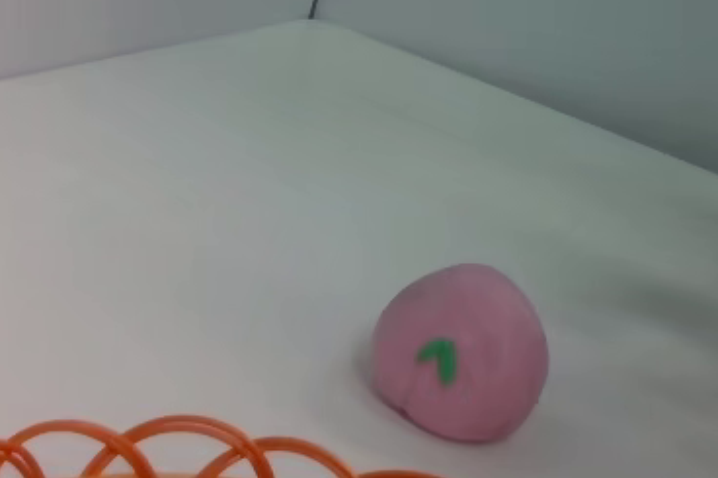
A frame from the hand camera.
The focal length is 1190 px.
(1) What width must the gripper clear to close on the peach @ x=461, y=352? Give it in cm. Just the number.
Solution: 6.5
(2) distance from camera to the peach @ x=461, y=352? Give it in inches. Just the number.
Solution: 16.1
